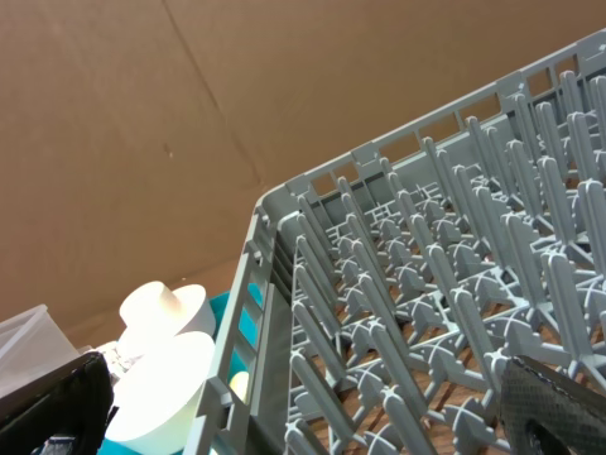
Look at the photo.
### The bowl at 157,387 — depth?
Approximately 37.7 centimetres.

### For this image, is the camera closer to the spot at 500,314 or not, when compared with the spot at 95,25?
Yes.

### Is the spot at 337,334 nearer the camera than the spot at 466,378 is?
No.

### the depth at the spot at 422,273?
I'd estimate 39.1 centimetres.

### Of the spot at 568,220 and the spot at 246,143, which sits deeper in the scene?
The spot at 246,143 is more distant.

